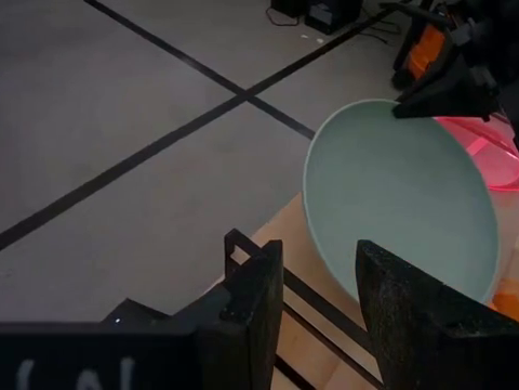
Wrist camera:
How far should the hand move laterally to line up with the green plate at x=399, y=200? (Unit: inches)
3.6 inches to the right, more or less.
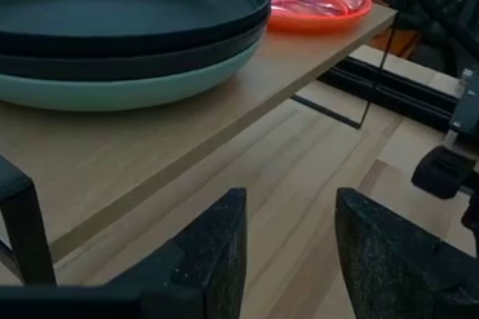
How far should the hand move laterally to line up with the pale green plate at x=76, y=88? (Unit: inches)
3.4 inches to the left, more or less.
